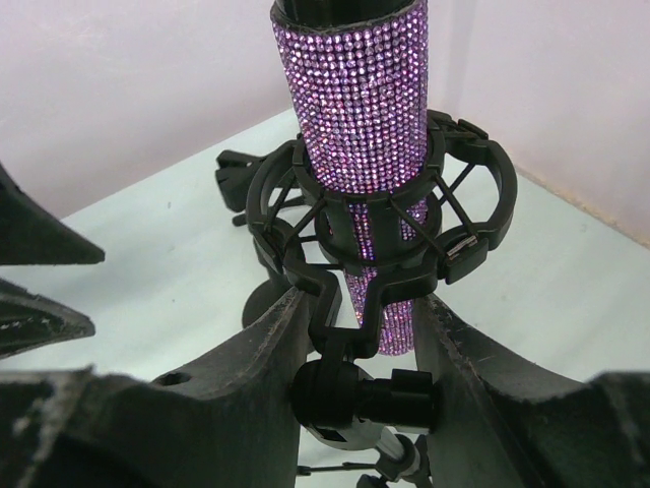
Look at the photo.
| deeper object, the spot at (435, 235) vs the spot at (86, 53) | the spot at (86, 53) |
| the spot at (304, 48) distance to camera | 104 millimetres |
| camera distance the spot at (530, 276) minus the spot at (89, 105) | -154 millimetres |
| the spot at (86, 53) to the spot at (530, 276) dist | 667 millimetres |
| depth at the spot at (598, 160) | 548 millimetres |
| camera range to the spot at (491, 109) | 652 millimetres |
